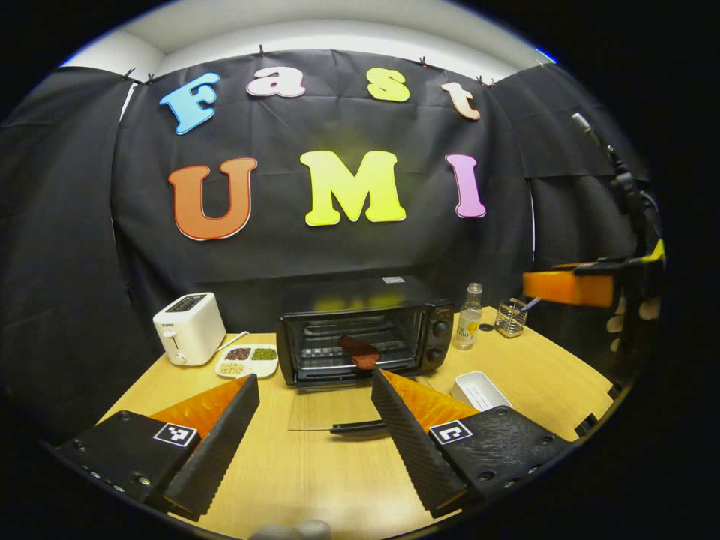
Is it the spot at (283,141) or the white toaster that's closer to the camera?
The white toaster is nearer the lens.
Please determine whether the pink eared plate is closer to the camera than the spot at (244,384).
This photo doesn't show any pink eared plate.
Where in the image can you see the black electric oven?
(366,334)
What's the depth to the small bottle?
It's roughly 512 mm from the lens.
